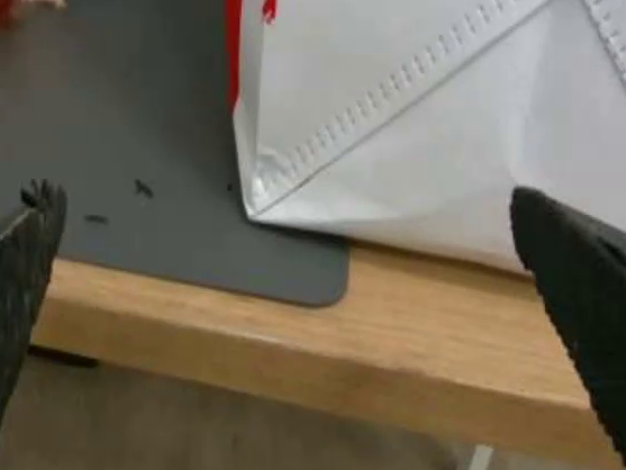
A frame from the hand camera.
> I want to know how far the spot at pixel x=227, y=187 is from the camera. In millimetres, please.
Estimated at 278 mm.
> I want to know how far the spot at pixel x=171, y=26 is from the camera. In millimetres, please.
Estimated at 410 mm.
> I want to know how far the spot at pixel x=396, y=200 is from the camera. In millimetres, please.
Estimated at 237 mm.
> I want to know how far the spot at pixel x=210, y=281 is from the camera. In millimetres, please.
Estimated at 232 mm.
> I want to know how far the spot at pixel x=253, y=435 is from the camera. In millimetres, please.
Estimated at 1127 mm.
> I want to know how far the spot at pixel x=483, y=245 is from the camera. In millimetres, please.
Estimated at 237 mm.
